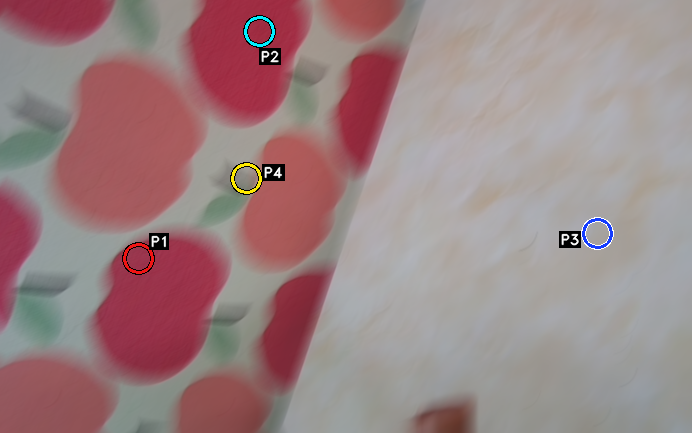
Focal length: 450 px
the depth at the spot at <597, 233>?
about 299mm
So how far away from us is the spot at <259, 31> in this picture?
about 644mm
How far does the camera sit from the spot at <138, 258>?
about 630mm
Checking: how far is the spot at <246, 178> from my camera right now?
about 665mm
